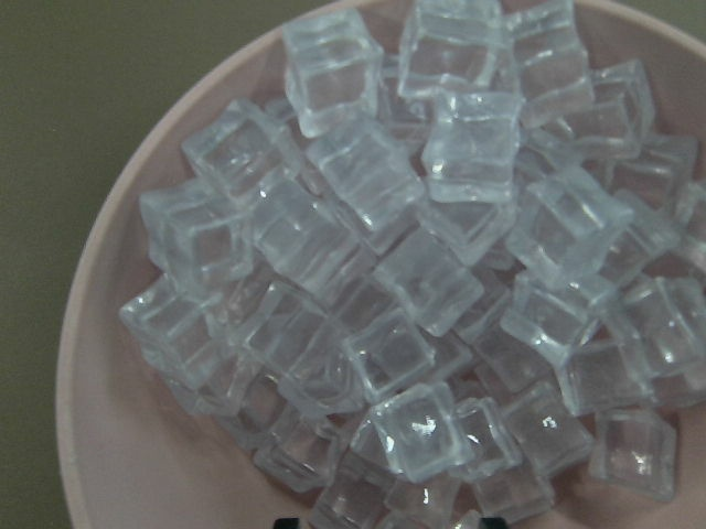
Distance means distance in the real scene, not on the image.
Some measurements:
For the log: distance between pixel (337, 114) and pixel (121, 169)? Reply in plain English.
Taking depth into account, pixel (337, 114) and pixel (121, 169) are 13.8 centimetres apart.

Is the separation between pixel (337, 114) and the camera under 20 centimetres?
yes

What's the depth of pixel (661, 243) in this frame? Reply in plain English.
Relative to the camera, pixel (661, 243) sits at a depth of 14.7 centimetres.

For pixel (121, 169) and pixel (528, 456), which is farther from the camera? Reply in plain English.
Of pixel (121, 169) and pixel (528, 456), the camera is farther from pixel (121, 169).

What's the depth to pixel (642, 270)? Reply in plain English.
Pixel (642, 270) sits 15.2 centimetres from the camera.

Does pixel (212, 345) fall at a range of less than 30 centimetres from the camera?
yes

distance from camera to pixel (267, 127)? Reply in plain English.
Pixel (267, 127) has a depth from the camera of 13.9 centimetres.

